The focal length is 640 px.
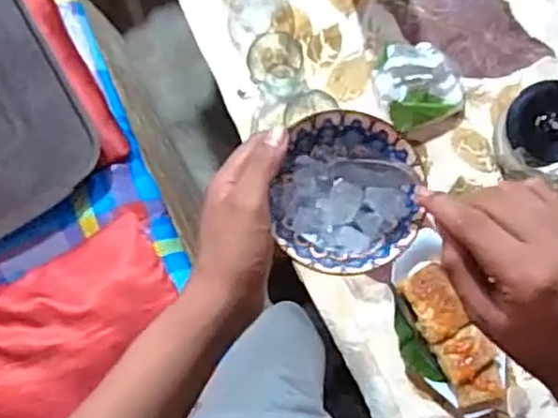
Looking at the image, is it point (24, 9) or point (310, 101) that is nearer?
point (310, 101)

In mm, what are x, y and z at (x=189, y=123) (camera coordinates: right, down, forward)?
(-195, -193, 1465)

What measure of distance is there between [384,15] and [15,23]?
1.723 feet

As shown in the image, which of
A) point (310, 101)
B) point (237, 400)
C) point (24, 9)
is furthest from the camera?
point (24, 9)

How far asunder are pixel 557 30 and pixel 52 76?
70.4 cm

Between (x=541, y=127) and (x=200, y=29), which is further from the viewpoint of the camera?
(x=200, y=29)

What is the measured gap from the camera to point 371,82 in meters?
0.87

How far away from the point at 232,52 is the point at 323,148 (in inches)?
18.79

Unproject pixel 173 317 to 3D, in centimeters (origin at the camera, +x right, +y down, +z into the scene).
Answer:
(-6.2, 6.5, 39.7)

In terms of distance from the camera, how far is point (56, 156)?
3.096 ft

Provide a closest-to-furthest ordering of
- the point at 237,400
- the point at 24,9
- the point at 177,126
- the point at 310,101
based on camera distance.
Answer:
the point at 237,400
the point at 310,101
the point at 24,9
the point at 177,126

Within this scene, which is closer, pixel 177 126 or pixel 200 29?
pixel 200 29

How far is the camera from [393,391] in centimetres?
83.7

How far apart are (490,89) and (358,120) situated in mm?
479

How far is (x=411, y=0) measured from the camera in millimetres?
879

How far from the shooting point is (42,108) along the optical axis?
3.094ft

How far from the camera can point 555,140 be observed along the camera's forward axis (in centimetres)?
74.6

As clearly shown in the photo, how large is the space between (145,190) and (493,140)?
0.51 metres

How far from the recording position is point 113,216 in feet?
3.12

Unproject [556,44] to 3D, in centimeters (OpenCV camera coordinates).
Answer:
(37.9, -22.5, 84.0)

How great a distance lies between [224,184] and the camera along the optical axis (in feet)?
1.42

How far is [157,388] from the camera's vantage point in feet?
1.27

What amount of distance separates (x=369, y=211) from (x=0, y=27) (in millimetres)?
728
